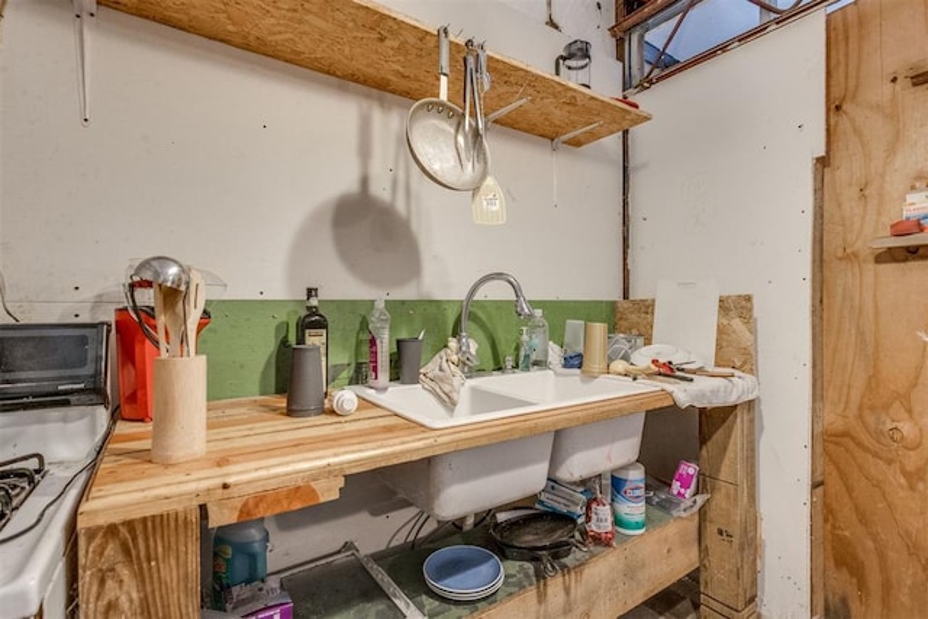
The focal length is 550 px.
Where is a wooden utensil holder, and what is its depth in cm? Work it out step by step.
Pixel: (179, 409)
Opposite edges: (176, 461), (181, 357)
Apparent size = √((181 − 176)² + (461 − 357)²) = 104 px
True size ≈ 14.8 cm
Distance = focal length × true size / apparent size = 550 × 14.8 / 104 = 78.3 cm
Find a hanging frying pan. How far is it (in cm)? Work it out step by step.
Pixel: (444, 135)
Opposite edges: (438, 29), (454, 189)
Apparent size = √((454 − 438)² + (189 − 29)²) = 161 px
True size ≈ 36.2 cm
Distance = focal length × true size / apparent size = 550 × 36.2 / 161 = 123.7 cm
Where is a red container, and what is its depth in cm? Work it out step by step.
Pixel: (137, 363)
Opposite edges: (131, 419), (144, 308)
Apparent size = √((144 − 131)² + (419 − 308)²) = 112 px
True size ≈ 20.3 cm
Distance = focal length × true size / apparent size = 550 × 20.3 / 112 = 99.7 cm
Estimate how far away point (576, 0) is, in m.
1.841
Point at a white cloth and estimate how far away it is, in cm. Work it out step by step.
Pixel: (711, 389)
Opposite edges: (640, 381), (759, 389)
Apparent size = √((759 − 640)² + (389 − 381)²) = 119 px
True size ≈ 29.1 cm
Distance = focal length × true size / apparent size = 550 × 29.1 / 119 = 134.5 cm
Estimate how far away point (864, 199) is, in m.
1.389
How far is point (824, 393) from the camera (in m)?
1.483
